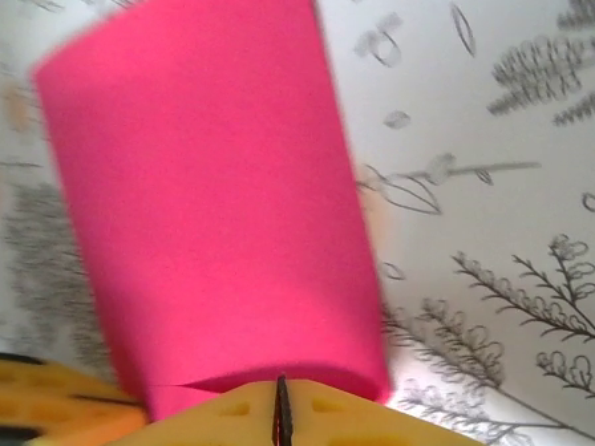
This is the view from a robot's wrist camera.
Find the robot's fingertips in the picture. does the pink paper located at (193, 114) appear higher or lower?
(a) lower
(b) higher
b
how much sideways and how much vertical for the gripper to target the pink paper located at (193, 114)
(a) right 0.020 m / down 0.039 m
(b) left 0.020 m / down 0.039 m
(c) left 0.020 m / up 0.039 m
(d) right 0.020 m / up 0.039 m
c
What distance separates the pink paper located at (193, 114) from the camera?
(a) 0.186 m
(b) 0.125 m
b
